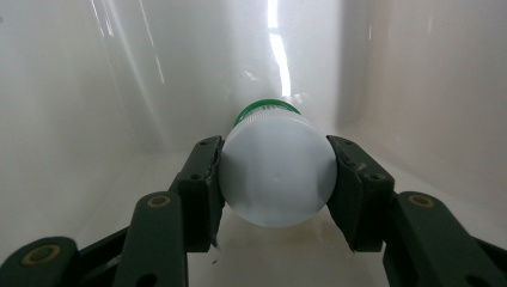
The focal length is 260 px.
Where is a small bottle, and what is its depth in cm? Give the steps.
Location: (276, 173)
Endpoints: (233, 129), (318, 211)
Size in the image = √((318 - 233)² + (211 - 129)²) = 118 px
Physical size ≈ 4.0 cm
Depth = focal length · physical size / size in the image = 260 · 4.0 / 118 = 8.8 cm
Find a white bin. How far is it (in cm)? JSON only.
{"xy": [133, 75], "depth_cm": 14.6}
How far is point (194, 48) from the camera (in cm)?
14.4
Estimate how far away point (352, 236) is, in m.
0.076
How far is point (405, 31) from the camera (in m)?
0.146
